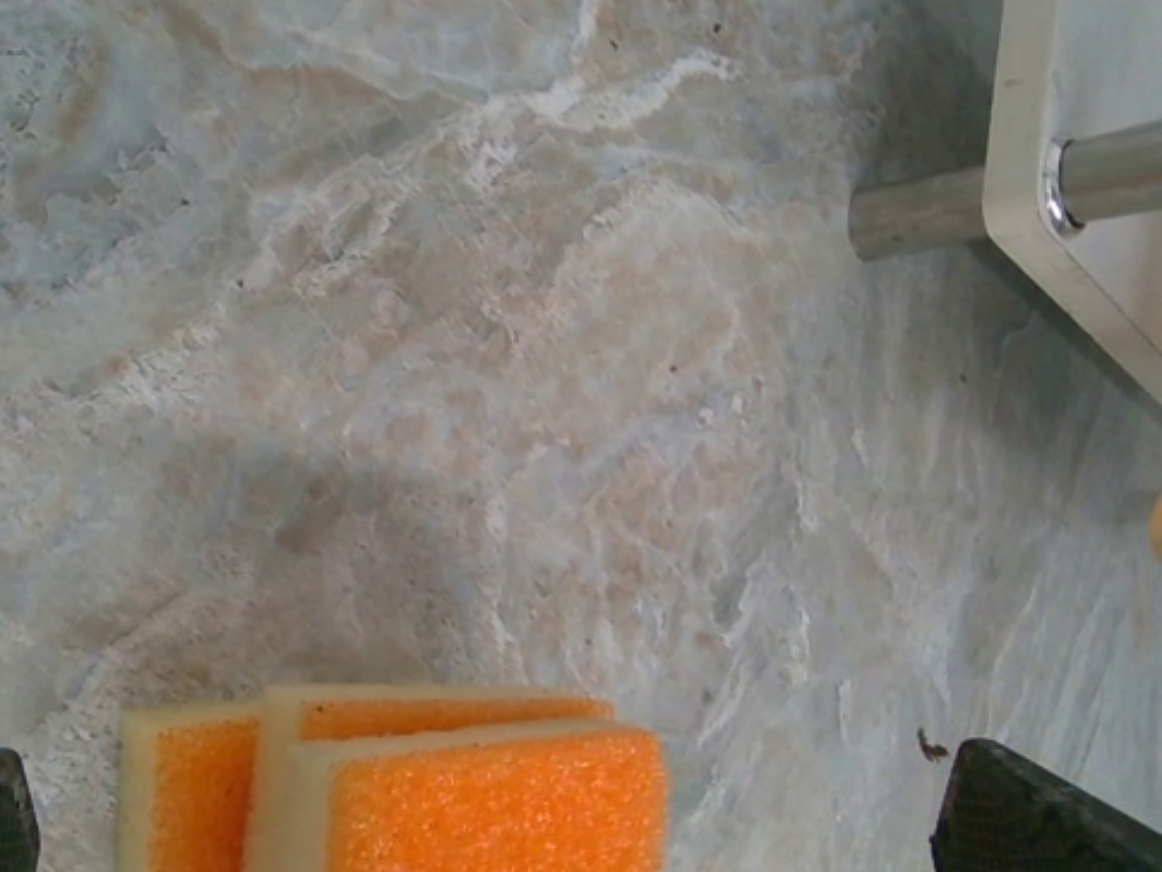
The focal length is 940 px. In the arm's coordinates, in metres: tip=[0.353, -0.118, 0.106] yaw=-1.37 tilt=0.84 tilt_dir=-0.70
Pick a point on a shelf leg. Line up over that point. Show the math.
Shelf leg: at (959, 205)
Where the gripper would land: (124, 657)
Gap right in the image ≈ 0.251 m
Gap up in the image ≈ 0.117 m
Image right, in the arm's axes = (cos(yaw), sin(yaw)) = (cos(-1.37), sin(-1.37)) = (0.199, -0.980)
Image up, in the arm's axes = (-sin(yaw), cos(yaw)) = (0.980, 0.199)
Move = gap right * image right + gap up * image up = 0.251 * (0.199, -0.980) + 0.117 * (0.980, 0.199) = (0.165, -0.223) m
Goal = tip + move = (0.353, -0.118) + (0.165, -0.223) = (0.518, -0.341) m
Length of the move = sqrt(0.165^2 + (-0.223)^2) = 0.277 m
Lined up already (within 0.02 m)? 0.277 >= 0.02, so no
